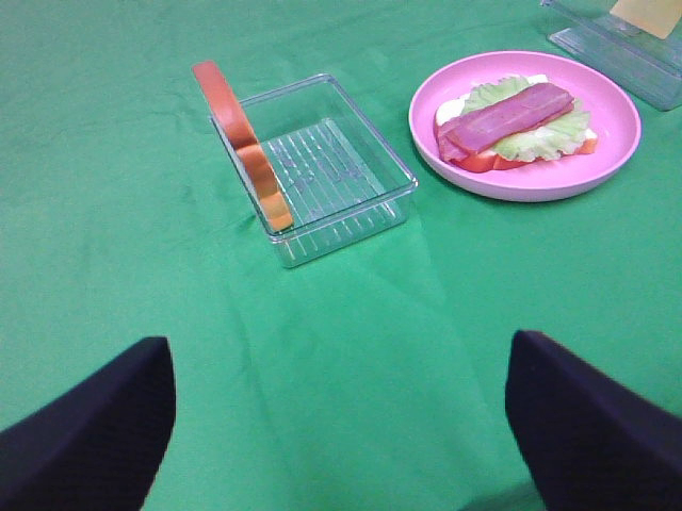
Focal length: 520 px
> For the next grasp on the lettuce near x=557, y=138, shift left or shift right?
right
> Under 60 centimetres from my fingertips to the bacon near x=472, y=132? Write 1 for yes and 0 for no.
1
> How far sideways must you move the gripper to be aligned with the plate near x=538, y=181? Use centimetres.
18.8 centimetres right
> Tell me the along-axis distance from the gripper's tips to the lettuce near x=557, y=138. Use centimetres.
38.1 centimetres
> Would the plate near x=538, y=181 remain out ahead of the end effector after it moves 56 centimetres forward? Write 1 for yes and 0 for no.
0
